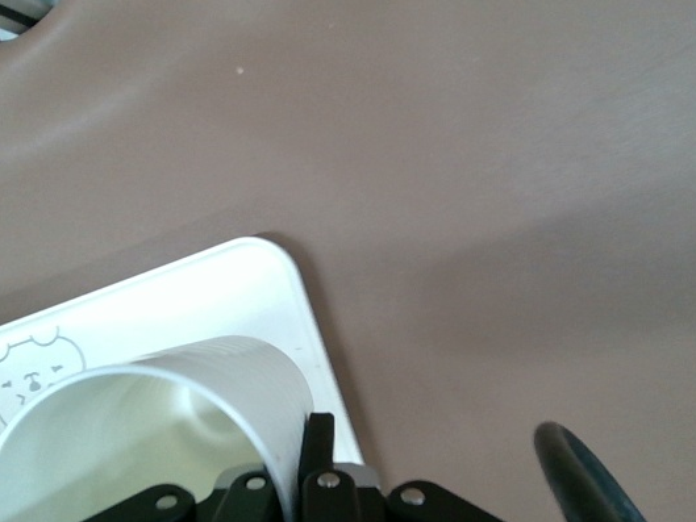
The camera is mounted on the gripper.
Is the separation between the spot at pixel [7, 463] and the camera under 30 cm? Yes.
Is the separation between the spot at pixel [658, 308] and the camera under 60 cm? Yes.
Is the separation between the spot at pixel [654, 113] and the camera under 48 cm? Yes.
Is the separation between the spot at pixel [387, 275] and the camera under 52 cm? Yes.
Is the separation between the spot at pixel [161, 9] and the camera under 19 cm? No.
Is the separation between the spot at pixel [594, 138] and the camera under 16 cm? No.
